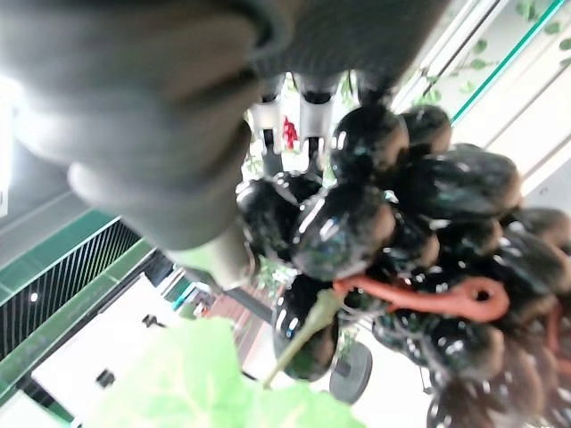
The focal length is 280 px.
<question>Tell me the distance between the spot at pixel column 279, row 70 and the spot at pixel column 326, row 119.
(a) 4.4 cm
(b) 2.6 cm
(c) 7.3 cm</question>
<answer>(c) 7.3 cm</answer>
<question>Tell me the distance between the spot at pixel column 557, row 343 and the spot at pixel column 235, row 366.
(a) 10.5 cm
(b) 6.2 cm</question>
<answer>(a) 10.5 cm</answer>
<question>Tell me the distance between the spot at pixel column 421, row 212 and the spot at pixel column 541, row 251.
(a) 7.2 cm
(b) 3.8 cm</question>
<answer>(b) 3.8 cm</answer>
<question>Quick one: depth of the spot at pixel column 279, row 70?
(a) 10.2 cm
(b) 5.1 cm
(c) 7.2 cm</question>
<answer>(c) 7.2 cm</answer>
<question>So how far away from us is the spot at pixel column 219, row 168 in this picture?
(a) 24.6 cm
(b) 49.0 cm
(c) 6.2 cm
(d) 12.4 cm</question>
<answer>(c) 6.2 cm</answer>
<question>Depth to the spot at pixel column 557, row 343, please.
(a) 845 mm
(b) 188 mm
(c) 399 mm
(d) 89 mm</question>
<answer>(d) 89 mm</answer>
